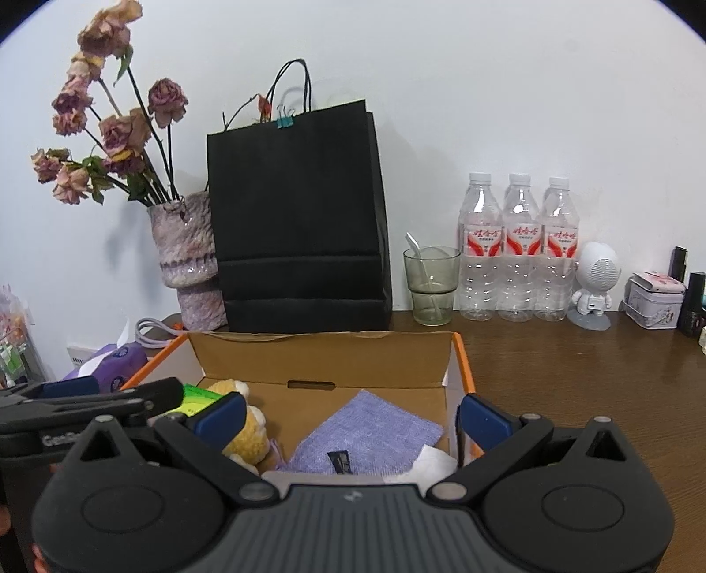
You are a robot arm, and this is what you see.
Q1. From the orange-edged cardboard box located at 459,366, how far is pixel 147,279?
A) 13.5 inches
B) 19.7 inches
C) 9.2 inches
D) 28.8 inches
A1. D) 28.8 inches

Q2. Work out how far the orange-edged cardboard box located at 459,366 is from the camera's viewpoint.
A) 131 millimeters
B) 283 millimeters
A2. B) 283 millimeters

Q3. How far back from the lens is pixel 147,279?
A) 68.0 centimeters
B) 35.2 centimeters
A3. A) 68.0 centimeters

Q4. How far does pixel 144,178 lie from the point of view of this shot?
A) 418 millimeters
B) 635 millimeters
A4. A) 418 millimeters

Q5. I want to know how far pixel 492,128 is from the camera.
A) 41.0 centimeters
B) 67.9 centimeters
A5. A) 41.0 centimeters

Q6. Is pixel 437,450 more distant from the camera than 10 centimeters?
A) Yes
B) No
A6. A) Yes

